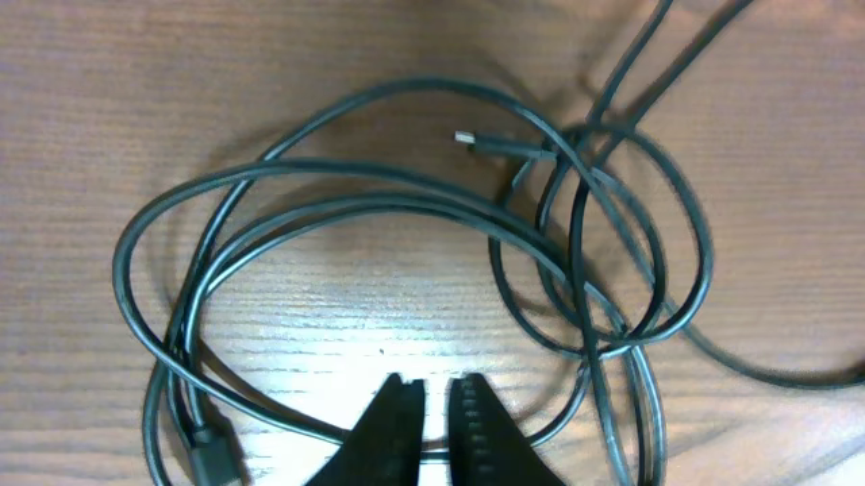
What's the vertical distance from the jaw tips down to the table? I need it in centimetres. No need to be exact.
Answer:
8
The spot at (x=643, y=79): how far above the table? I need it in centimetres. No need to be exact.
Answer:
0
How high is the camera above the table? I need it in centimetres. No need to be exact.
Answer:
17
